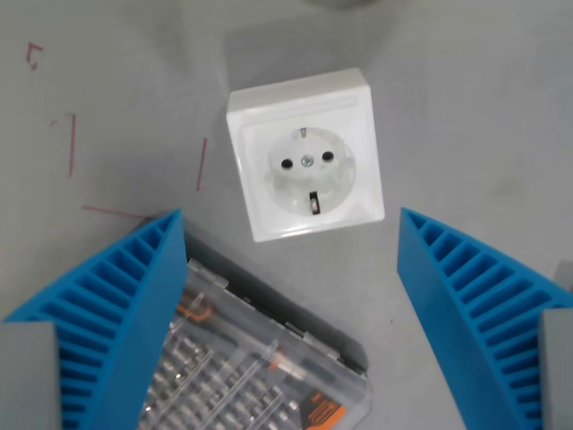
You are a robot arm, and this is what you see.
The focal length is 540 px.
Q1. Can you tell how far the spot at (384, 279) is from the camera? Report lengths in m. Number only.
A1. 0.314

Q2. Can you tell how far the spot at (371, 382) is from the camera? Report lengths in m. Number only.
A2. 0.343

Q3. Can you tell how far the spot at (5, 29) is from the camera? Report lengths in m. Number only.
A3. 0.256

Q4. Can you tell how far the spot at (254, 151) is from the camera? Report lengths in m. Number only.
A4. 0.231

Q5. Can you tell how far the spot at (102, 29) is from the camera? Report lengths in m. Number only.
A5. 0.257

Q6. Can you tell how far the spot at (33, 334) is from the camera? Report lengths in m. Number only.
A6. 0.091

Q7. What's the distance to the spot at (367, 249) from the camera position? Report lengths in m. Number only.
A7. 0.306

